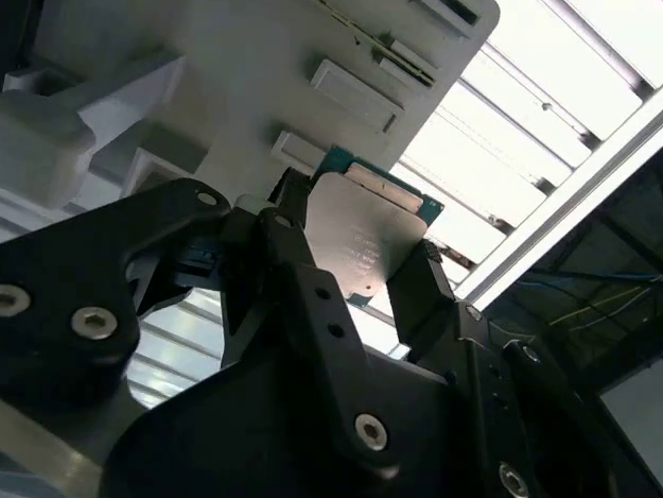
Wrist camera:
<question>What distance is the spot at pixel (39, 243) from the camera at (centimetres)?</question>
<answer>I'd estimate 7.1 centimetres.</answer>
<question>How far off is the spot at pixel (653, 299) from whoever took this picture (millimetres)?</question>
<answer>Estimated at 1390 millimetres.</answer>
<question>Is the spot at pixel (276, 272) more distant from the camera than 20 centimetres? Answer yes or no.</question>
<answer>no</answer>
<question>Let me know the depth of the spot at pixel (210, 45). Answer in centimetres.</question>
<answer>I'd say 23.6 centimetres.</answer>
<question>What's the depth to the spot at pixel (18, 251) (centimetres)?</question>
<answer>The camera is 6.8 centimetres from the spot at pixel (18, 251).</answer>
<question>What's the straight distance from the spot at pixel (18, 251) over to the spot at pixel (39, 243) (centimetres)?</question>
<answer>roughly 0.4 centimetres</answer>
